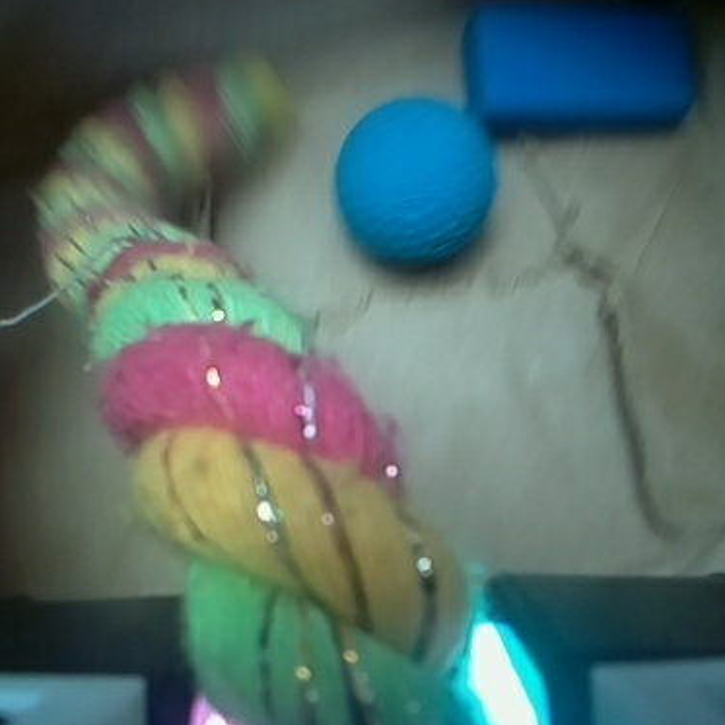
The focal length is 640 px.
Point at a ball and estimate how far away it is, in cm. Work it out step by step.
Location: (416, 166)
Edges: (416, 100), (416, 265)
Apparent size = 265 - 100 = 165 px
True size: about 4.2 cm
Distance = focal length * true size / apparent size = 640 * 4.2 / 165 = 16.3 cm
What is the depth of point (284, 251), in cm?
18.4
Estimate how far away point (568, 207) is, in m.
0.184
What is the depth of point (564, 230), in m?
0.183
